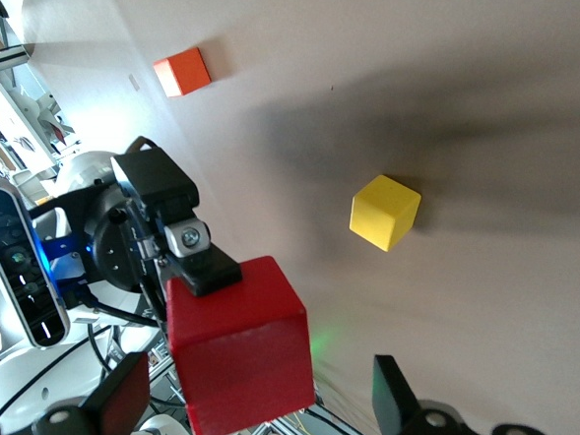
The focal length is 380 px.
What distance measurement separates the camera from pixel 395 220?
0.358m

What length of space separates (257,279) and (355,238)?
1.119 ft

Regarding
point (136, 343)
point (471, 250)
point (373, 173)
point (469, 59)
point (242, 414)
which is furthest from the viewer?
point (136, 343)

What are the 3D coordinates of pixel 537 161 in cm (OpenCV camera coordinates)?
(18.7, -4.2, 28.6)

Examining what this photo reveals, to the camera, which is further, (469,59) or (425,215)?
(425,215)

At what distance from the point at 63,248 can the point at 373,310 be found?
0.421m

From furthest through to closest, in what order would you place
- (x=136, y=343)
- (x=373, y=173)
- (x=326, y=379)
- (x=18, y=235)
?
1. (x=326, y=379)
2. (x=136, y=343)
3. (x=373, y=173)
4. (x=18, y=235)

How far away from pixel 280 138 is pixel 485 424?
0.480m

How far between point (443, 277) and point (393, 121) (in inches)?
7.25

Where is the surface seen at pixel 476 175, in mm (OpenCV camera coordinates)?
(161, -36, 328)

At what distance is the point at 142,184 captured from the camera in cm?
19.4

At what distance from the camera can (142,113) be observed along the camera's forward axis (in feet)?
2.583

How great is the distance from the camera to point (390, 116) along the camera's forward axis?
14.14 inches

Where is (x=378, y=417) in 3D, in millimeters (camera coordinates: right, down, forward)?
(33, 74, 139)

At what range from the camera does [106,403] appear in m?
0.114

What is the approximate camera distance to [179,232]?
0.591ft

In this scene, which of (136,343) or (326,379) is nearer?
(136,343)

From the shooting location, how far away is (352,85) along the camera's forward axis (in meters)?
0.371

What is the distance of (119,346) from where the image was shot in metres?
0.486

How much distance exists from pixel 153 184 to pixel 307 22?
0.260m

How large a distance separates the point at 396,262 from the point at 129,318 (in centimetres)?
30.8

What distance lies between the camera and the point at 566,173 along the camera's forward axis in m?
0.276

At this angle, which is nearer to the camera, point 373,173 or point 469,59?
point 469,59
